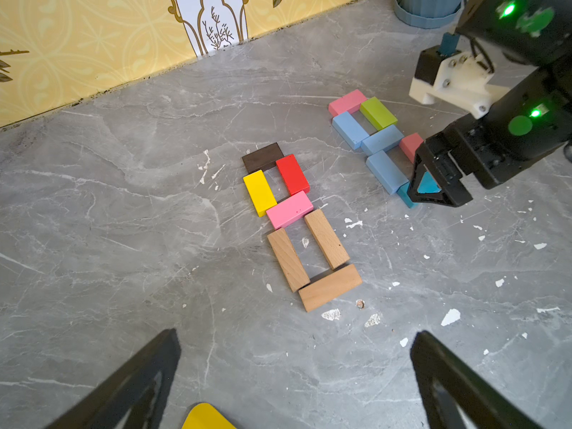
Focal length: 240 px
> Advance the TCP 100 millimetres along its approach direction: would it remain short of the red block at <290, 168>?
Yes.
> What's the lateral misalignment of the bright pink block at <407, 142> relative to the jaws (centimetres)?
The left/right displacement of the bright pink block at <407, 142> relative to the tool tip is 17.4 centimetres right.
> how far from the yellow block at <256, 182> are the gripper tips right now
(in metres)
Right now, the yellow block at <256, 182> is 0.269 metres from the gripper tips.
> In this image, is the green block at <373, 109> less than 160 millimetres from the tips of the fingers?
No.
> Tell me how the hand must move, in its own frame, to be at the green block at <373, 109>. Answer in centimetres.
The TCP reaches the green block at <373, 109> after a tool-frame translation of 13.2 centimetres right, 4.4 centimetres up and 34.7 centimetres forward.
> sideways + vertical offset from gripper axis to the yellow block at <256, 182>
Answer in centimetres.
The sideways and vertical offset from the gripper's axis to the yellow block at <256, 182> is 4.9 centimetres left and 3.9 centimetres down.
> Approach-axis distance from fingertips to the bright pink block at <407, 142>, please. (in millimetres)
In the pointing direction, the distance still to close between the jaws and the bright pink block at <407, 142> is 300 millimetres.
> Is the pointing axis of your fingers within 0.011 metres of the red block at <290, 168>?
No.
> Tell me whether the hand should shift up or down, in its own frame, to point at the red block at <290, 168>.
For pointing at the red block at <290, 168>, the required vertical shift in the gripper's own frame is down.
